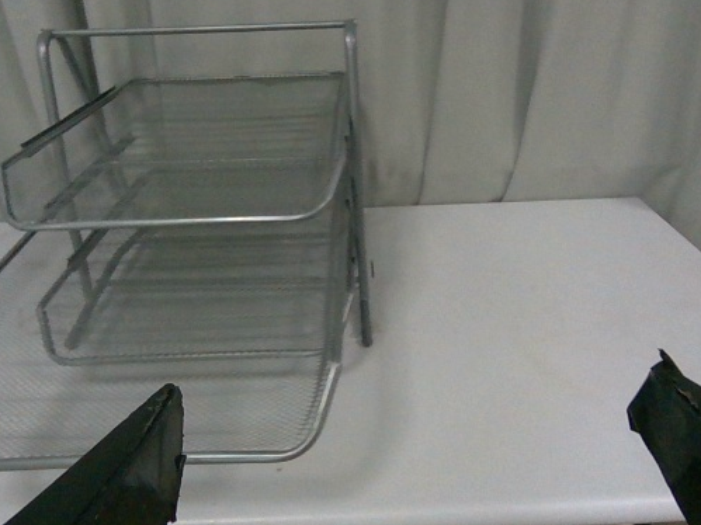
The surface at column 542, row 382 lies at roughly 484 millimeters from the camera.
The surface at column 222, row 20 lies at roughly 646 millimeters from the camera.
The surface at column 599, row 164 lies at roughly 757 millimeters from the camera.
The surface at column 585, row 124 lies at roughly 724 millimeters from the camera.
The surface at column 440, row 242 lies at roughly 688 millimeters from the camera.
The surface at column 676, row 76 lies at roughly 664 millimeters from the camera.
